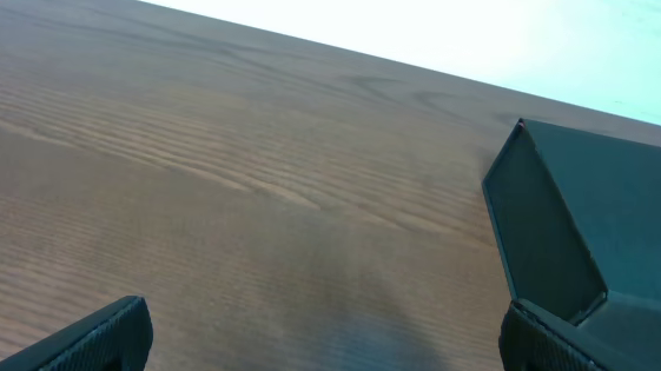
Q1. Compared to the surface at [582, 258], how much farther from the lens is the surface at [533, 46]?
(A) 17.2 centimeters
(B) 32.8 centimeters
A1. B

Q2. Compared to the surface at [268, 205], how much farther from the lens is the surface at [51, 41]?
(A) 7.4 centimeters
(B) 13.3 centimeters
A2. B

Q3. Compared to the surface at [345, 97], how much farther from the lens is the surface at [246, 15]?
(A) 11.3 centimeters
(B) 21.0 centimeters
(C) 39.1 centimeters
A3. A

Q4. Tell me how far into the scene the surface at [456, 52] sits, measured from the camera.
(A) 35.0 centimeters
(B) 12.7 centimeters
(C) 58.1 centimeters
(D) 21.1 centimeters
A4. C

